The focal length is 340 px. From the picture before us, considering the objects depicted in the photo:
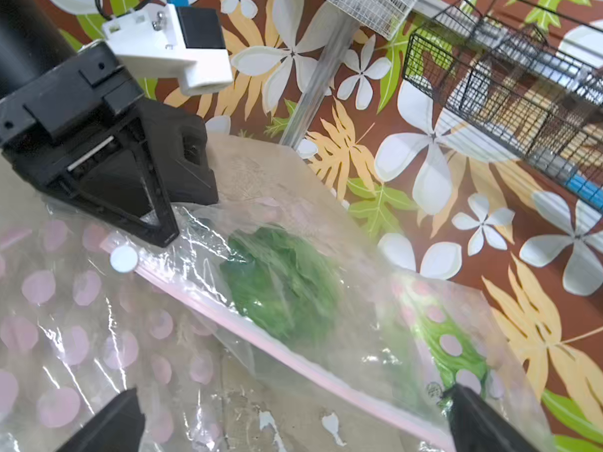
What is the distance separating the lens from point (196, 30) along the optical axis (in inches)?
8.23

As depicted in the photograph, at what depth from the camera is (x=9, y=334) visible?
264mm

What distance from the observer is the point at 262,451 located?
0.296 metres

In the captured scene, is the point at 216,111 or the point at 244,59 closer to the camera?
the point at 244,59

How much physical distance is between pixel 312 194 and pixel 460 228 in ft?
0.961

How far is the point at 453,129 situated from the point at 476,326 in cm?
33.9

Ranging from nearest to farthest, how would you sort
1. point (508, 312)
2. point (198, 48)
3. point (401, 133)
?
point (198, 48) → point (508, 312) → point (401, 133)

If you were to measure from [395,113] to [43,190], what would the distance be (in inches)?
25.90

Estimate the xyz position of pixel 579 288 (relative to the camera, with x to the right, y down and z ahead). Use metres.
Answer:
(0.400, 0.083, 0.495)

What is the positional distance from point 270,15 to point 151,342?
0.612 metres

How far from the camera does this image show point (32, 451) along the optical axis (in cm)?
22.3

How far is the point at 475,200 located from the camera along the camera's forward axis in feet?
1.945

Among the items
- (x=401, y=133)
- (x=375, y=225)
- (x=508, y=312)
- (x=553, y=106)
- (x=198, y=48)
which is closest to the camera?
(x=198, y=48)

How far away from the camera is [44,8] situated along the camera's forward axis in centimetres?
47.3

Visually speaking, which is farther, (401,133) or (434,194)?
(401,133)

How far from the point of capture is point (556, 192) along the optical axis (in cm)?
51.1

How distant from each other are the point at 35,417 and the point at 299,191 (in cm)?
54.0

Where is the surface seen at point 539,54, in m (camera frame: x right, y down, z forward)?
(0.347, -0.234, 0.491)

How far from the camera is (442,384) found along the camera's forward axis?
1.207 ft

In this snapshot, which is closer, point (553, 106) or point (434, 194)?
point (553, 106)

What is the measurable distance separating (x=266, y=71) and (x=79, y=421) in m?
0.682

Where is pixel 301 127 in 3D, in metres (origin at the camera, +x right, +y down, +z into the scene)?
(-0.001, -0.243, 0.878)

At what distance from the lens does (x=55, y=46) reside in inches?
6.52
